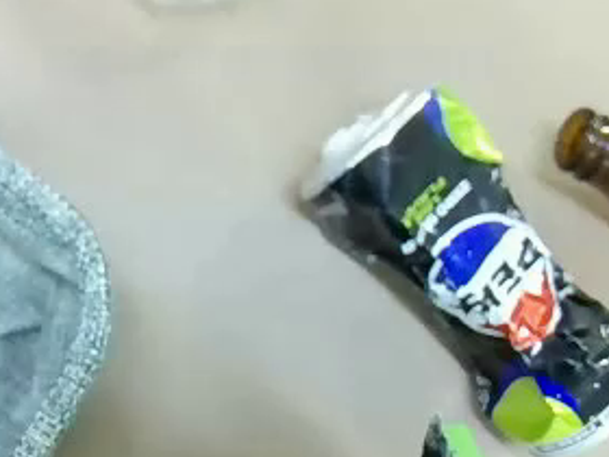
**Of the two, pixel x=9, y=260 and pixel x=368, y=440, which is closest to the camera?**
Pixel x=9, y=260, it seems.

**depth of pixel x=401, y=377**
286 millimeters or so.

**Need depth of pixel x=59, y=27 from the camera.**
About 268 millimeters from the camera.

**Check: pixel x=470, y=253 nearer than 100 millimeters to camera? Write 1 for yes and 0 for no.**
0

